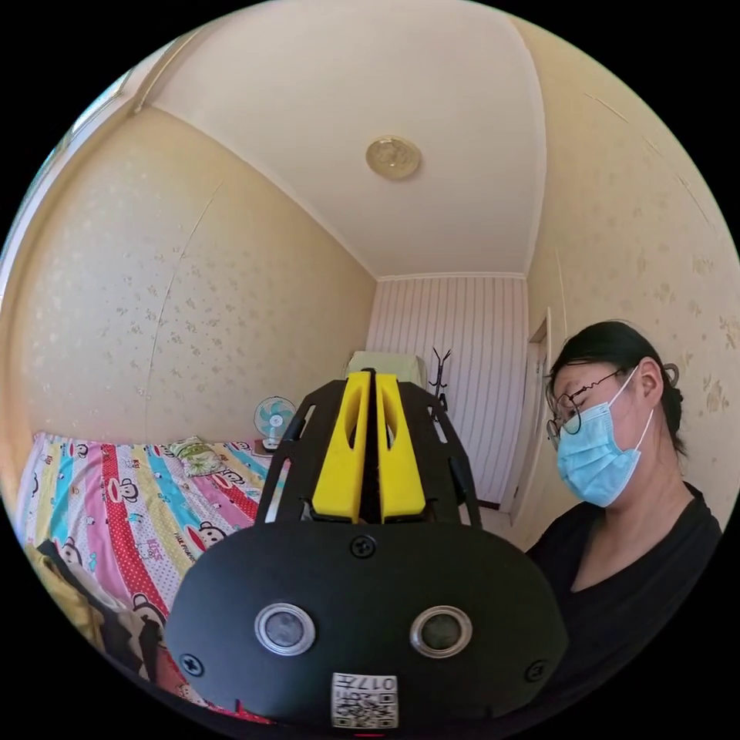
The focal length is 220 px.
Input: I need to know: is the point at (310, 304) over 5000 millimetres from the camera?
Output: No
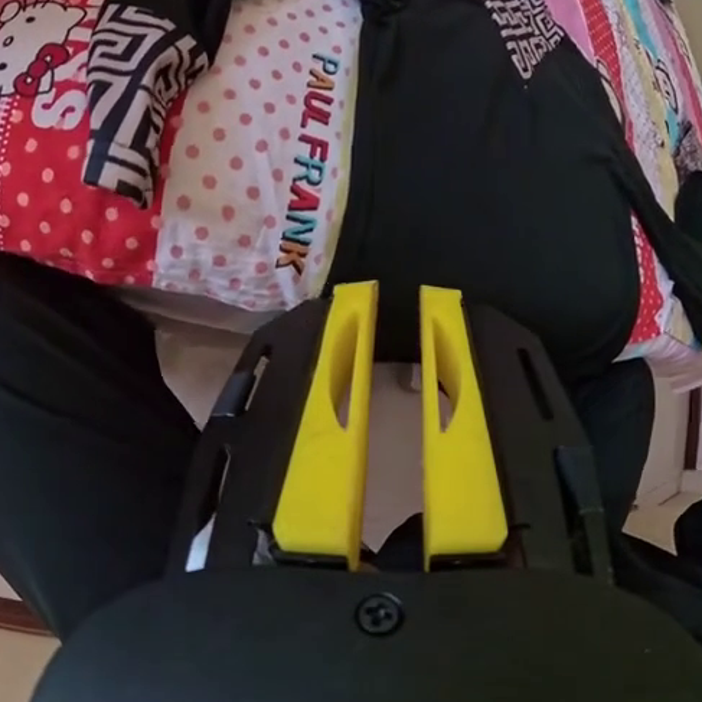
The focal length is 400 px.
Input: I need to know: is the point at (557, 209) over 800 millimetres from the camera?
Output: No
